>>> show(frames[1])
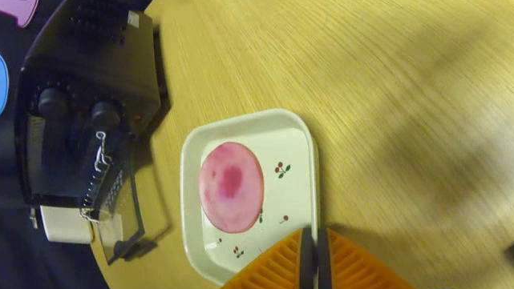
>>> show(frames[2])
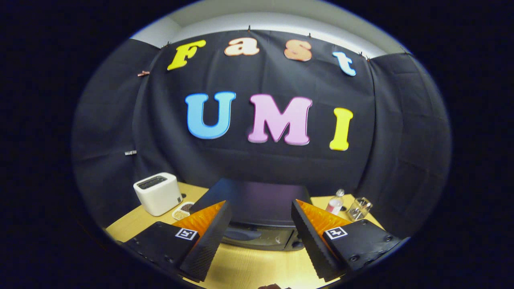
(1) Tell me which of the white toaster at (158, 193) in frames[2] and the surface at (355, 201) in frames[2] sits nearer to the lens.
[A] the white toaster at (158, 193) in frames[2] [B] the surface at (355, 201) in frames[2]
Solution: [A] the white toaster at (158, 193) in frames[2]
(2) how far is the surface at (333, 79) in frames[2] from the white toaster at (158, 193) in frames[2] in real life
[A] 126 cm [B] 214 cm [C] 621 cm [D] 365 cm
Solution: [A] 126 cm
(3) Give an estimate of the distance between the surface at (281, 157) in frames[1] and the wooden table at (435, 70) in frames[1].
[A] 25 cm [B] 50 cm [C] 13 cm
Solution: [C] 13 cm
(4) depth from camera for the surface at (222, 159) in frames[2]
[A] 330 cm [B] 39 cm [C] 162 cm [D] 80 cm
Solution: [D] 80 cm
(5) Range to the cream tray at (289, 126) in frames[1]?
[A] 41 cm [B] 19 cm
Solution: [B] 19 cm
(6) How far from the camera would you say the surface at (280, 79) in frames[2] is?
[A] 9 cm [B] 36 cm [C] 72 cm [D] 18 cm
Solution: [C] 72 cm
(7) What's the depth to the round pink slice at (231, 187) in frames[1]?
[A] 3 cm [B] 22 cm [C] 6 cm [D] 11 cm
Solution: [B] 22 cm
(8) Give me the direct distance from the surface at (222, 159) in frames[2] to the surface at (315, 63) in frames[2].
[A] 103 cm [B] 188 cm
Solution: [A] 103 cm
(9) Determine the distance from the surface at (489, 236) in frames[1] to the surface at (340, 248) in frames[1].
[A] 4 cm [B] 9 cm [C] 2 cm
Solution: [B] 9 cm
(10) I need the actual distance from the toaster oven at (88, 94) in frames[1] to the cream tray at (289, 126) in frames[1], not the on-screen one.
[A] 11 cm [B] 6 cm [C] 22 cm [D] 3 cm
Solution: [C] 22 cm
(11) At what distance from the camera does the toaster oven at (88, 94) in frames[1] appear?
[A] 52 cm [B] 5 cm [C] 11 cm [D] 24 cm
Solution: [D] 24 cm
